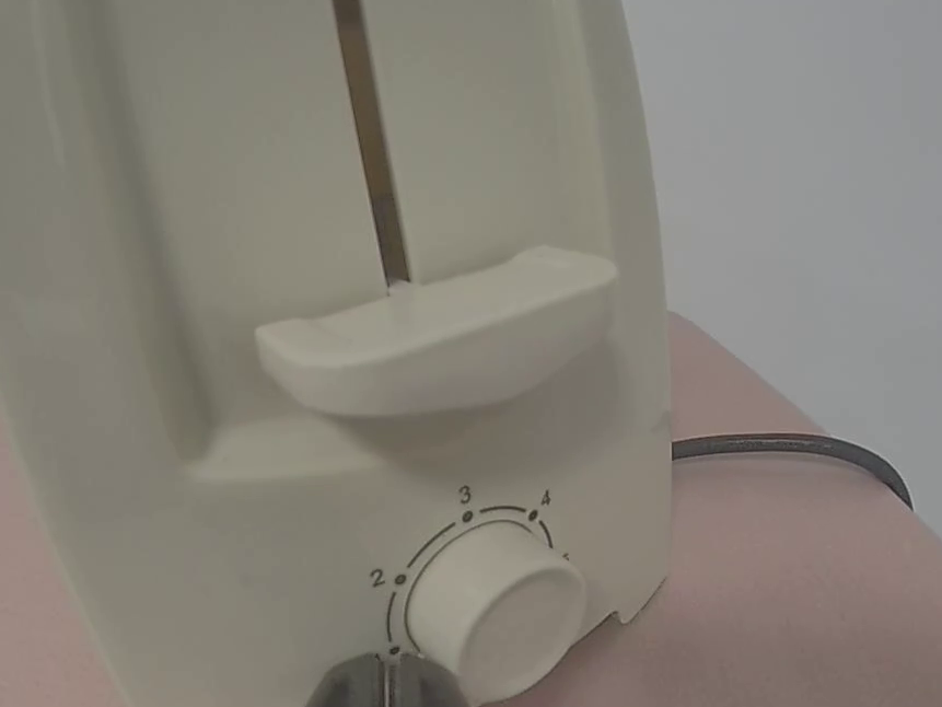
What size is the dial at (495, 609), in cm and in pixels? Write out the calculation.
Real span: about 2.5 cm
Opposite edges: (445, 668), (549, 548)
Span in the image = sqrt((549 - 445)^2 + (668 - 548)^2) = 159 px
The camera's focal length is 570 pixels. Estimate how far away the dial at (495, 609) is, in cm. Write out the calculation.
Distance from the camera = focal length * real span / span in the image = 570 * 2.5 / 159 = 9.0 cm
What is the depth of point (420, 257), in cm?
8.4
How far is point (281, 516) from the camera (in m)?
0.080
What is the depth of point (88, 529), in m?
0.070
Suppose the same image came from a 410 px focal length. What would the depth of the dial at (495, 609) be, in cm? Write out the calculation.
Distance from the camera = focal length * real span / span in the image = 410 * 2.5 / 159 = 6.4 cm
